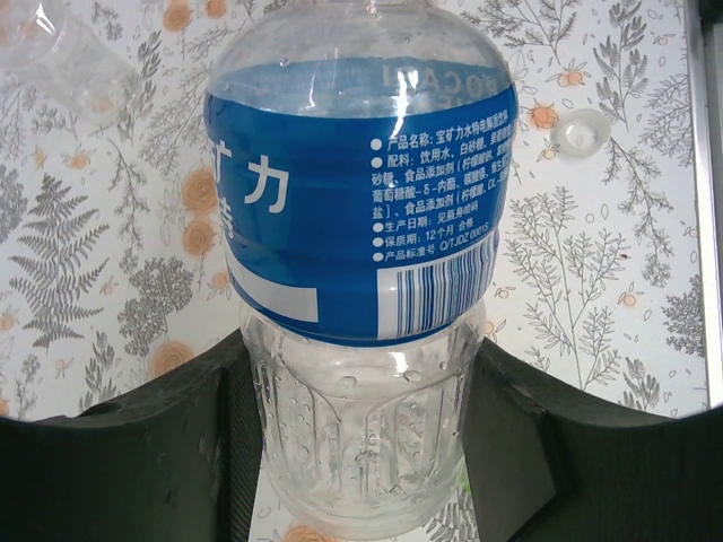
Query: How far from the surface at <358, 487> is the surface at <249, 137>? In centimetres, please.
Result: 9.2
Query: How far from the surface at <192, 293> is the surface at <281, 339>? In centimetres, please.
Result: 28.9
Query: How far from the surface at <623, 330> is the surface at <575, 248>? In centimetres, please.
Result: 6.3
